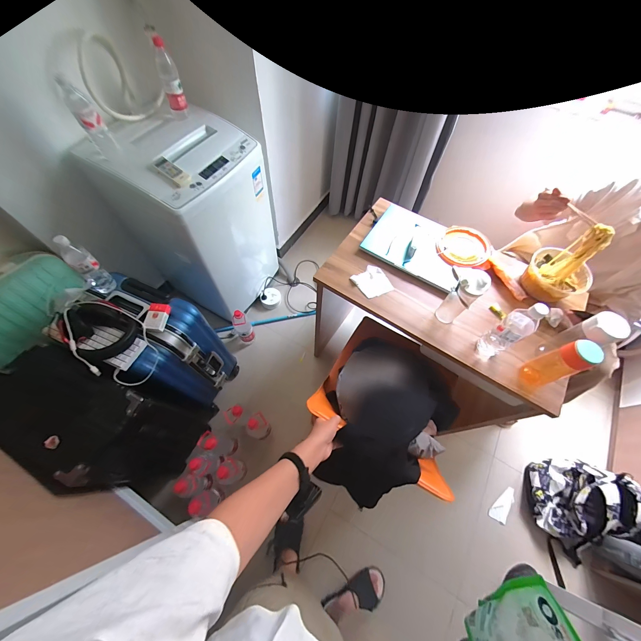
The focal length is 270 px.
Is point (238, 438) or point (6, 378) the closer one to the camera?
point (6, 378)

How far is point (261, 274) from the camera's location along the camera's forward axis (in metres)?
1.694

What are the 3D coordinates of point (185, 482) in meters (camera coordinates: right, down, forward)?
(-0.504, 0.605, 1.023)

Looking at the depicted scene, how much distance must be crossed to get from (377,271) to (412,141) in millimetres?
994

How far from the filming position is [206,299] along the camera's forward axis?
1.512 metres

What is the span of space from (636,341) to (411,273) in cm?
164.4

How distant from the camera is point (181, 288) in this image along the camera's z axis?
1.666 m

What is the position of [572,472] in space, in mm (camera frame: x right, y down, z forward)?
(1217, 734, 1326)

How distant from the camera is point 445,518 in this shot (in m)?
1.306

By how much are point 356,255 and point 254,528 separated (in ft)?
2.664

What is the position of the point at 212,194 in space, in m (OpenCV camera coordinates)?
(-0.406, -0.472, 1.027)

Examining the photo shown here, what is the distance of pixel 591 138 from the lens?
129.2 centimetres

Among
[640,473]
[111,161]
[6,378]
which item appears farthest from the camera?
[640,473]

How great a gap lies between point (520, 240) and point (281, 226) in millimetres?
1270

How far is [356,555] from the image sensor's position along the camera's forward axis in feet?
4.062

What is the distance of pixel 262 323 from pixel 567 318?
1.395 m

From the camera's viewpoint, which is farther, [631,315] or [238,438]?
[238,438]

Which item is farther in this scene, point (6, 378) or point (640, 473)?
point (640, 473)

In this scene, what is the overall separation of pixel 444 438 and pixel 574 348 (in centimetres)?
93.7

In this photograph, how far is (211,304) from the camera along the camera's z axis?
154.0 cm

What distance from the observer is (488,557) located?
123.8cm

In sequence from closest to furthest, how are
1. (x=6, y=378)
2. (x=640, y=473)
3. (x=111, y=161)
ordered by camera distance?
(x=6, y=378) < (x=111, y=161) < (x=640, y=473)

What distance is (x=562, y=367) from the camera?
0.754 meters
